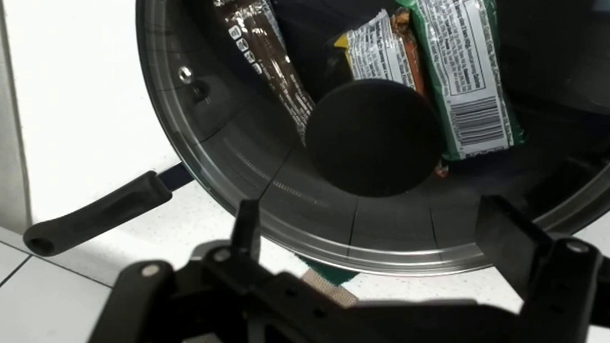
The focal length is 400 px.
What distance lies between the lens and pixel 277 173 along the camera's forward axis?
0.311 meters

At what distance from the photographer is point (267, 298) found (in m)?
0.089

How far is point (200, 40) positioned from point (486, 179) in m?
0.219

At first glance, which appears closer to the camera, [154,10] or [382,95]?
[382,95]

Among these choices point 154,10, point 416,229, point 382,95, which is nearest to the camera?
point 382,95

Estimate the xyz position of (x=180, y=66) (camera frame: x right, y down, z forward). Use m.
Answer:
(-0.081, -0.069, 0.261)

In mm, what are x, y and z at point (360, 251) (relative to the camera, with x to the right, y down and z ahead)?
(40, 59, 297)

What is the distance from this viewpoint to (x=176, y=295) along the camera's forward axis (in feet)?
0.340

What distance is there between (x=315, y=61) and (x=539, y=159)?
0.532 ft

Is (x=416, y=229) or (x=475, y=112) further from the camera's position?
(x=416, y=229)

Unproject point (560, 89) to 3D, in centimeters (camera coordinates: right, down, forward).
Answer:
(15.5, -5.0, 25.0)

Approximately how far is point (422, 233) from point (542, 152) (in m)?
0.094

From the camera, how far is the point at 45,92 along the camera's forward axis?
35.4cm

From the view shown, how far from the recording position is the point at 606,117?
0.792 ft

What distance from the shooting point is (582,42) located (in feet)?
0.766

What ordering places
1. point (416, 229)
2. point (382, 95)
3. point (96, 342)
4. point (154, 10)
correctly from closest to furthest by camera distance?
point (96, 342)
point (382, 95)
point (154, 10)
point (416, 229)

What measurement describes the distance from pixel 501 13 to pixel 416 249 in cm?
15.9

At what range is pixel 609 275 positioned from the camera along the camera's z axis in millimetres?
109

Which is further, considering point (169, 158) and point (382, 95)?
point (169, 158)

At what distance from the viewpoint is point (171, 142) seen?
0.270 meters

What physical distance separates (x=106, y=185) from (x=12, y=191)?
0.442 ft

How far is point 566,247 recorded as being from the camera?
0.363 feet

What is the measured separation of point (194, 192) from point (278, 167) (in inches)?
4.40
